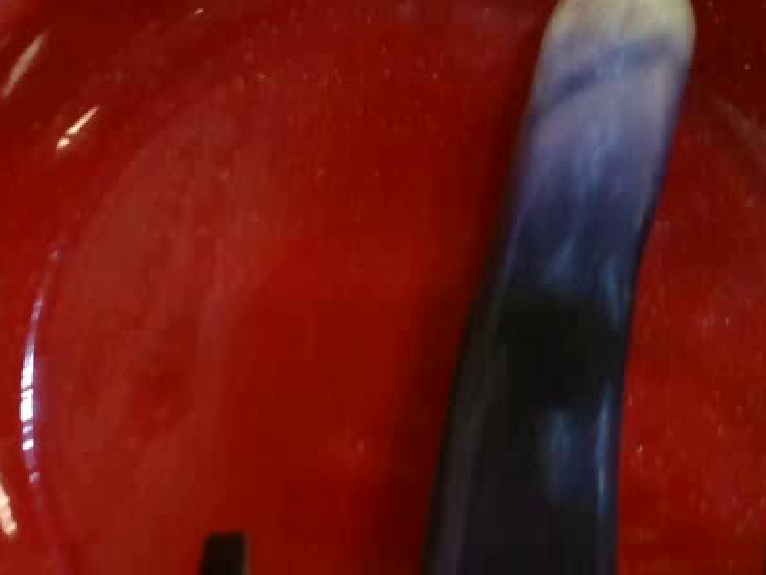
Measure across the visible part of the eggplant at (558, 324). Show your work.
True size ≈ 3.2 cm
Edge pixels: (471, 313), (629, 334)
Size in pixels = √((629 - 471)² + (334 - 313)²) = 159 px
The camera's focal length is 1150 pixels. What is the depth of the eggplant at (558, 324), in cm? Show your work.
Depth = focal length × true size / size in pixels = 1150 × 3.2 / 159 = 23.1 cm
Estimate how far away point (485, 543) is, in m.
0.233
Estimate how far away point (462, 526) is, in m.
0.235
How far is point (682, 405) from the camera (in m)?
0.262
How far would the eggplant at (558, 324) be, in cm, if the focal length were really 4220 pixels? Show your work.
Depth = focal length × true size / size in pixels = 4220 × 3.2 / 159 = 84.9 cm
